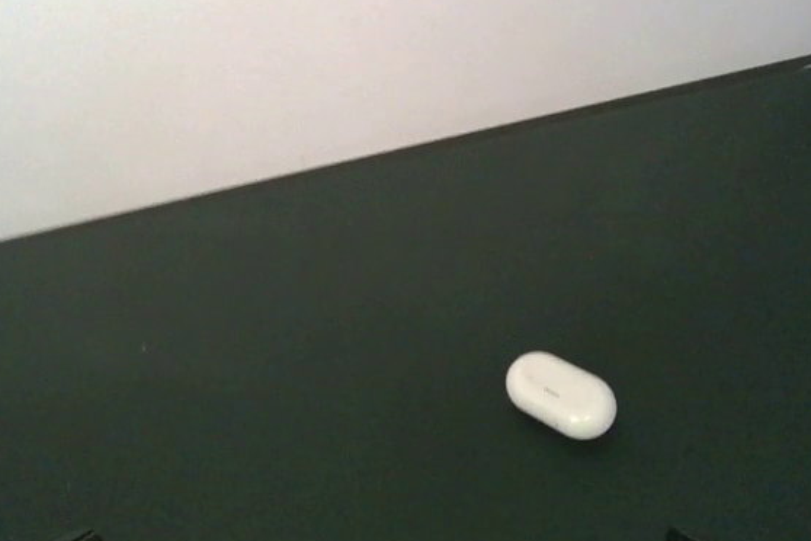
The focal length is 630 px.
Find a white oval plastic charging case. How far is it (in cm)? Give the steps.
Location: (555, 391)
Opposite edges: (508, 369), (612, 421)
Apparent size = √((612 - 508)² + (421 - 369)²) = 116 px
Real size ≈ 6.5 cm
Distance from the camera = focal length · real size / apparent size = 630 · 6.5 / 116 = 35.3 cm
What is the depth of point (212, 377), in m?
0.480
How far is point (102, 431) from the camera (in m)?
0.469
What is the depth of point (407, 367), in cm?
44.0
